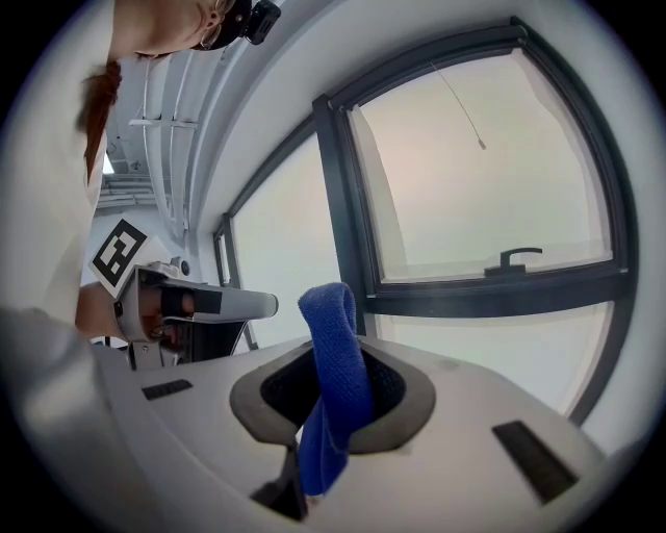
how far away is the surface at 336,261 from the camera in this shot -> 69.2 centimetres.
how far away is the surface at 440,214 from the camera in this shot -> 41.9 centimetres.
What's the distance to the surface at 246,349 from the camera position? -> 174.8 centimetres.
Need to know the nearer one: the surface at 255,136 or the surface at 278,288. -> The surface at 255,136.
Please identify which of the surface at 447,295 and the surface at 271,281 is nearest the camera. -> The surface at 447,295.
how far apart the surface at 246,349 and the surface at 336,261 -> 196.4 centimetres.
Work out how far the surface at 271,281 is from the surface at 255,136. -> 97.7 centimetres.
